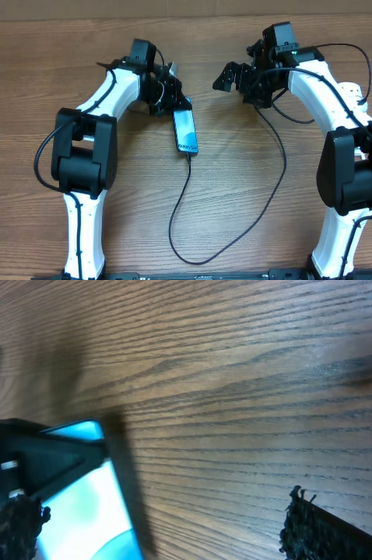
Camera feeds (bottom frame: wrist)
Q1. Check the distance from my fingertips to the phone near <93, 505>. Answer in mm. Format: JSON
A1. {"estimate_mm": 136}

